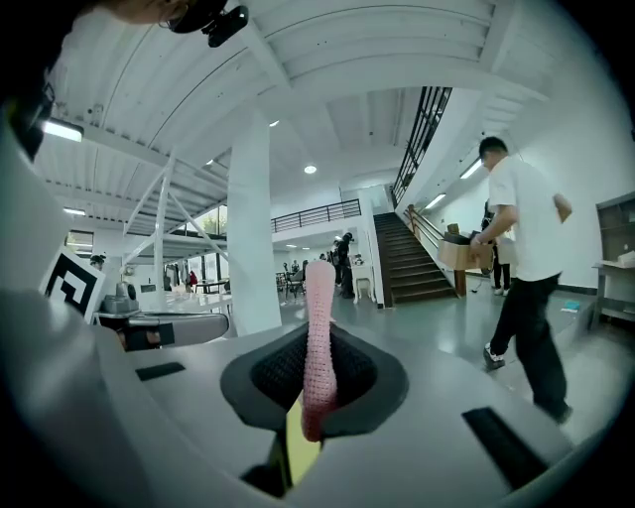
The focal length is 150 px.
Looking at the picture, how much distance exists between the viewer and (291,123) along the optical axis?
377.4 cm

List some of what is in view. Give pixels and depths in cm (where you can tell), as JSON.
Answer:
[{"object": "pink cloth", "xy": [319, 328], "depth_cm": 9.1}, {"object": "person", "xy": [521, 258]}]

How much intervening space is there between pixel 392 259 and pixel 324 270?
363.8cm

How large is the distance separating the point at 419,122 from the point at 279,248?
22.347ft

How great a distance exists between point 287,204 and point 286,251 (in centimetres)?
228.3

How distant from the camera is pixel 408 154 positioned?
11.726 ft

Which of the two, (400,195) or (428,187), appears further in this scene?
(400,195)

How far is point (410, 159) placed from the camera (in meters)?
3.513

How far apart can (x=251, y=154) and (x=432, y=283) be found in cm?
328.3

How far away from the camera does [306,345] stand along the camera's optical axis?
88 mm

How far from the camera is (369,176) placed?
19.110ft

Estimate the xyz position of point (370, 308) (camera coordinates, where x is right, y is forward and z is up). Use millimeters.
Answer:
(898, 2454, -1034)

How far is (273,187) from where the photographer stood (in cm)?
688.9

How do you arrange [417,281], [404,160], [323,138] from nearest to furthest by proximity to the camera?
[417,281], [404,160], [323,138]

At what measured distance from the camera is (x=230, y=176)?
100.3 centimetres

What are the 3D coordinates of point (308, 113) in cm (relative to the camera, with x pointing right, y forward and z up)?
(-32.3, 351.0, 395.1)

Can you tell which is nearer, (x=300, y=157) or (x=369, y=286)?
(x=369, y=286)

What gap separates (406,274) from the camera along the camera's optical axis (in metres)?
2.793
